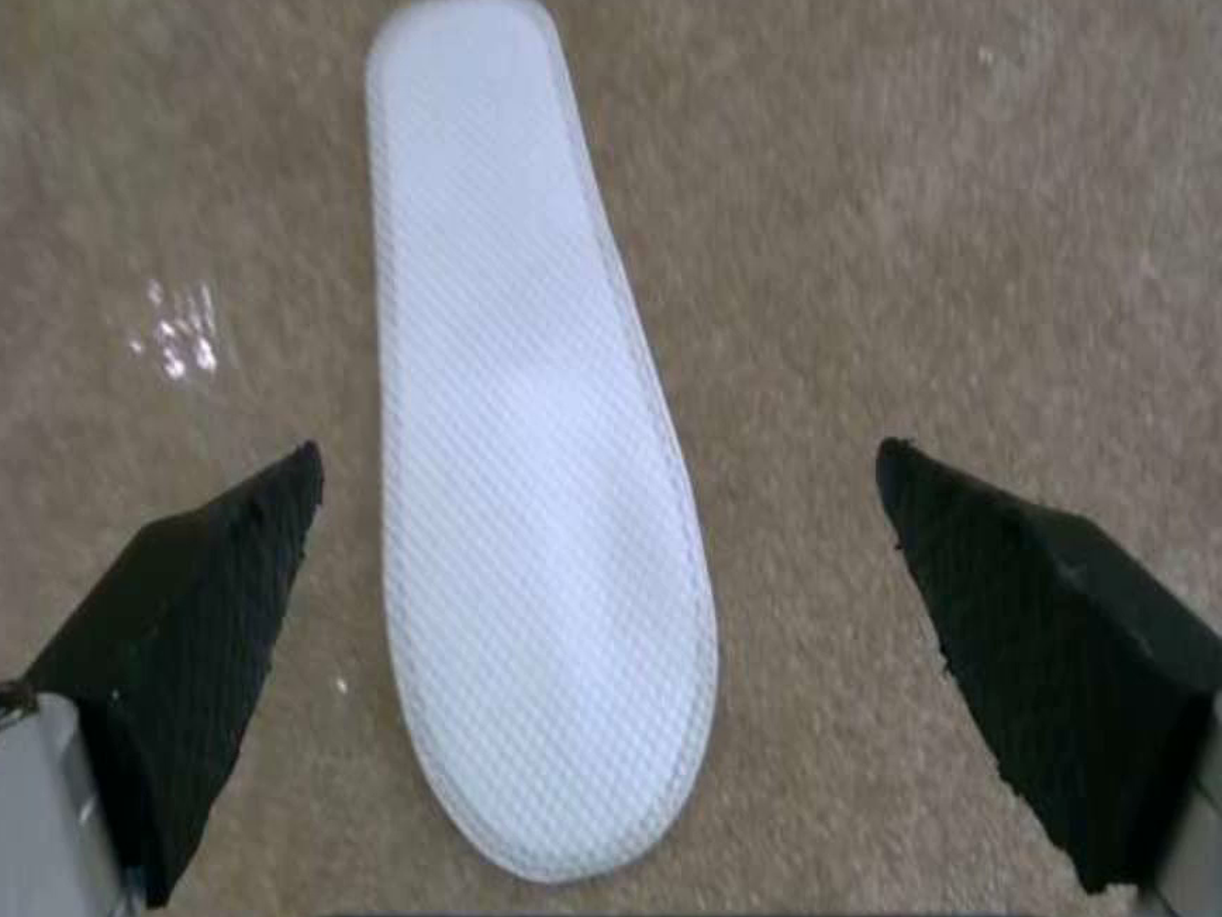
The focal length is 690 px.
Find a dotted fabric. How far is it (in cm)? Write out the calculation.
Pixel: (553, 616)
Endpoints: (384, 459), (665, 412)
Size in the image = √((665 - 384)² + (459 - 412)²) = 285 px
Real size ≈ 10.7 cm
Depth = focal length × real size / size in the image = 690 × 10.7 / 285 = 25.9 cm
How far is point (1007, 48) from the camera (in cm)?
31.8
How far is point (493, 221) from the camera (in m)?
0.281
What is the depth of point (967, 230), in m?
0.295
